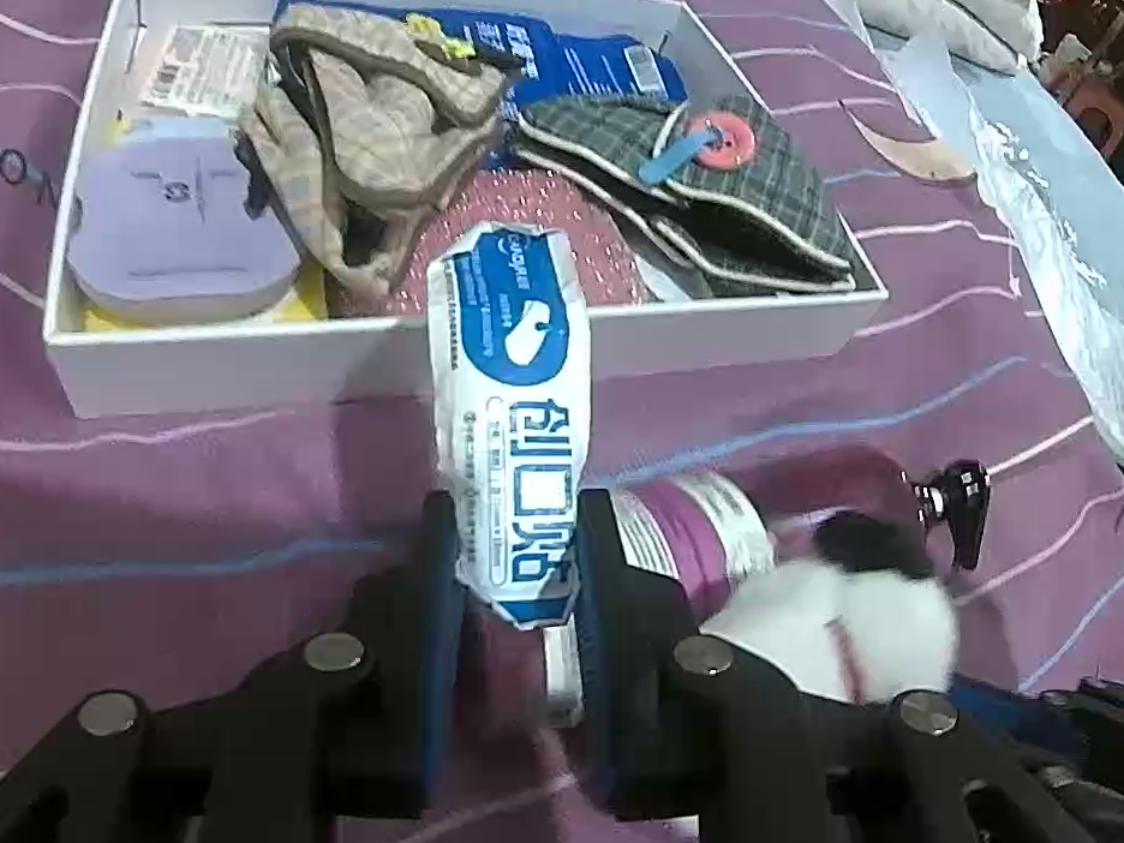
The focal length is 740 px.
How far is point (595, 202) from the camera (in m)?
0.26
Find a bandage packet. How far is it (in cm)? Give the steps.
Location: (508, 335)
Edge pixels: (502, 225), (526, 627)
Apparent size = sqrt((526 - 502)**2 + (627 - 225)**2) = 403 px
Physical size ~ 6.9 cm
Distance from the camera = focal length * physical size / apparent size = 740 * 6.9 / 403 = 12.7 cm
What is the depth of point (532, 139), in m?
0.27
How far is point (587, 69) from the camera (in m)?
0.33
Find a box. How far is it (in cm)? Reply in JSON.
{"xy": [369, 357], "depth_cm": 18.6}
